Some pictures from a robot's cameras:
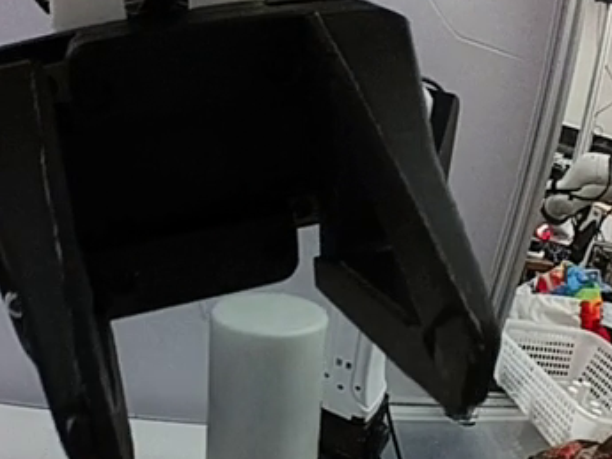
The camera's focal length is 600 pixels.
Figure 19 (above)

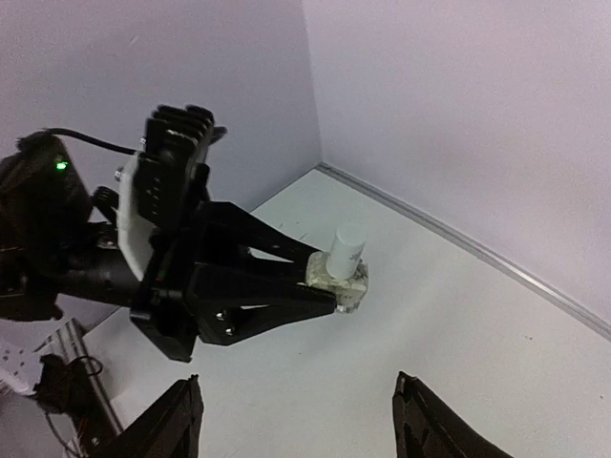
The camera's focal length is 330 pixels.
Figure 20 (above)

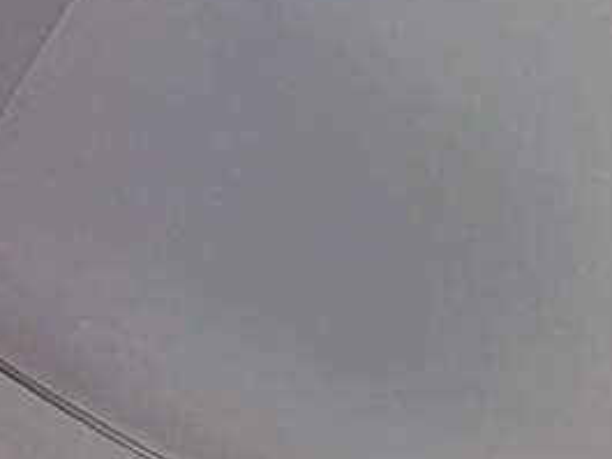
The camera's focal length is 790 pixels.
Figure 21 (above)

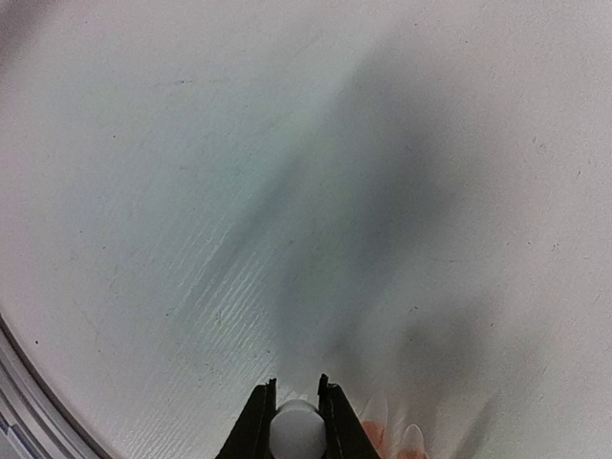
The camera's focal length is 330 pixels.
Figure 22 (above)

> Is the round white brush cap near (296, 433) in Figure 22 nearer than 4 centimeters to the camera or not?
no
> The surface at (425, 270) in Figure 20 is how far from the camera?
59.8 centimeters
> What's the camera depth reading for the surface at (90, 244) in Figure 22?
15.3 centimeters
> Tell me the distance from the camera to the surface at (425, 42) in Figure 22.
12.6 centimeters
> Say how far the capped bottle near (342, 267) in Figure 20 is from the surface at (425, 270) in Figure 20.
48.5 centimeters
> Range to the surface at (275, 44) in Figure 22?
13.8 centimeters
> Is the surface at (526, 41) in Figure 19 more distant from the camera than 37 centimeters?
yes
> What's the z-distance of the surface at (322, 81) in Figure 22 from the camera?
13.4 centimeters
